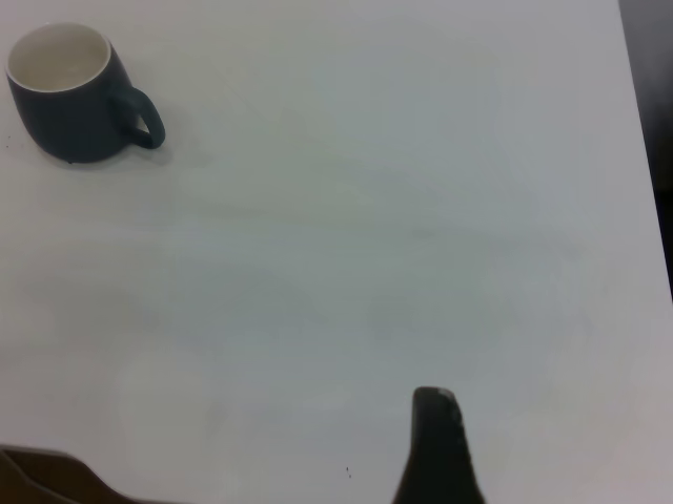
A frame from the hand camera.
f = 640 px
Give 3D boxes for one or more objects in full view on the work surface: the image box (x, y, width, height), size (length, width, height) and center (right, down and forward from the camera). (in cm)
1. dark blue mug: [6, 23, 159, 140], [10.5, 6.7, 9.5], [-20.1, -12.6, 53.8] cm

